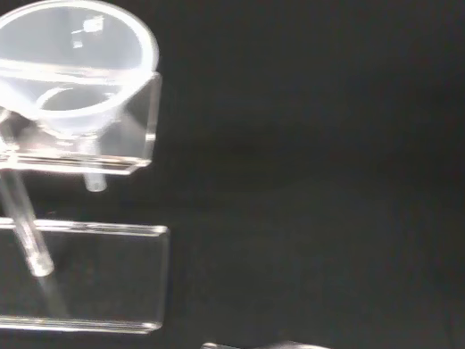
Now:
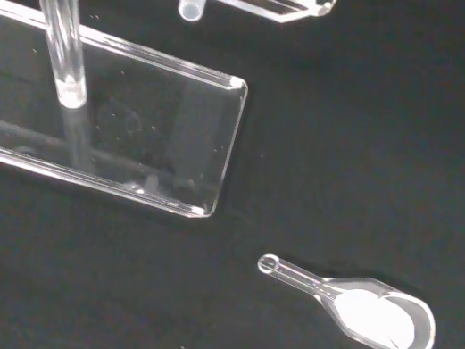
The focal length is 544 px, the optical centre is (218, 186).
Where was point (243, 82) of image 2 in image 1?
[165, 228]
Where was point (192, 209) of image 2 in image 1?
[145, 326]
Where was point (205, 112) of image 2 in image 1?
[142, 254]
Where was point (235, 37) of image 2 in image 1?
[154, 200]
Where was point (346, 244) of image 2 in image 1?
[266, 322]
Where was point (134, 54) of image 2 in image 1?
[82, 229]
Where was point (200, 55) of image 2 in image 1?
[131, 218]
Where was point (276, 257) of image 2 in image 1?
[211, 344]
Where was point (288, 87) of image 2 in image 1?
[199, 223]
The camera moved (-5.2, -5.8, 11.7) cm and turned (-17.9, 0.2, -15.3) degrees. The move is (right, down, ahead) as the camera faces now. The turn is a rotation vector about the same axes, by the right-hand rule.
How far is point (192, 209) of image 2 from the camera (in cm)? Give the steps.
In image 1: (145, 326)
Lens distortion: small
With the camera's turn undone = (145, 326) rotated by (17.9, -0.2, 15.3) degrees = (134, 131)
Parallax in y = 131 - 209 = -78 px
Pixels from centre = 131 - 186 = -55 px
Depth = (focal length * move down - pixels from centre * move ahead) / parallax = (544 * (-5.8) - (-55) * 11.7) / (-78) = (-3155.2 - (-643.5)) / (-78) = -2511.7 / (-78) = 32.2 cm
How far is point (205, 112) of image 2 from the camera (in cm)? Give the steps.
In image 1: (142, 254)
Lens distortion: small
With the camera's turn undone = (142, 254) rotated by (17.9, -0.2, 15.3) degrees = (146, 61)
Parallax in x = 146 - 205 = -59 px
Pixels from centre = 146 - 218 = -72 px
Depth = (focal length * move right - pixels from centre * move ahead) / parallax = (544 * (-5.2) - (-72) * 11.7) / (-59) = (-2828.8 - (-842.4)) / (-59) = -1986.4 / (-59) = 33.7 cm
